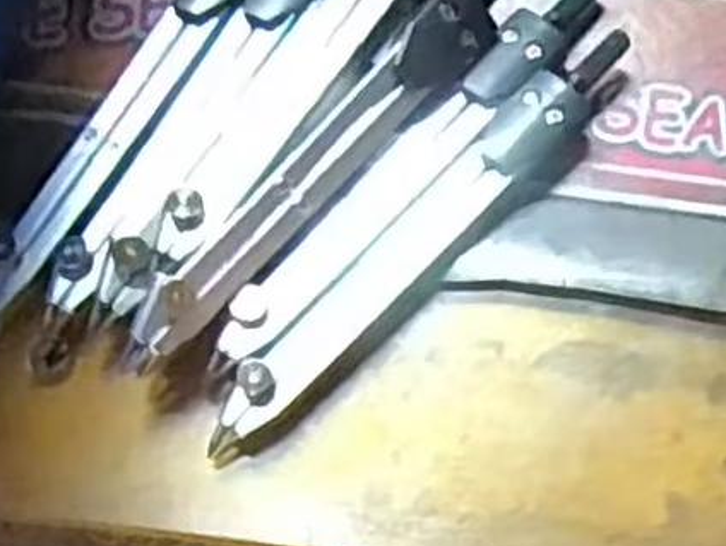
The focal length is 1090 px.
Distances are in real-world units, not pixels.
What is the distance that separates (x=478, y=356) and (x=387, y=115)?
51 mm

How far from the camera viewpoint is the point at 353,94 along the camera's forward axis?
0.22 meters

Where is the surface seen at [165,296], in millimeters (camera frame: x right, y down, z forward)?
(-35, 5, 204)

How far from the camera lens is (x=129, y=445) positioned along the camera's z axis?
0.21 meters

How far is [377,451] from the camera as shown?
8.11 inches

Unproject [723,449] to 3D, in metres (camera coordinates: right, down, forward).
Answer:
(0.068, 0.033, 0.199)

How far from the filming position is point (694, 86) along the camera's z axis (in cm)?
23.4

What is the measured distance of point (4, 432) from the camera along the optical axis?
0.715ft

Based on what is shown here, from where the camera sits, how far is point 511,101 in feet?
0.74

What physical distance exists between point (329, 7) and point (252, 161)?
0.04 metres

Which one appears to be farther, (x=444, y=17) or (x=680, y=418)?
(x=444, y=17)

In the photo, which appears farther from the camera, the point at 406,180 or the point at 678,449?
the point at 406,180

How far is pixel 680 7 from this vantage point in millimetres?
243

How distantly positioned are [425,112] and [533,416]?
0.216ft

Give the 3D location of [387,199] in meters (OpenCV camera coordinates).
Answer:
(0.005, -0.014, 0.222)

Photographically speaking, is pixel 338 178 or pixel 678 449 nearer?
pixel 678 449

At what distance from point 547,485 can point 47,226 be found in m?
0.11

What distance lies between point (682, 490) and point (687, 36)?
0.10 m

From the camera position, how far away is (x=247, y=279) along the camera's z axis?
0.697ft

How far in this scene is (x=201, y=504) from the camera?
0.20 metres

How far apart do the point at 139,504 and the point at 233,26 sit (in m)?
0.10
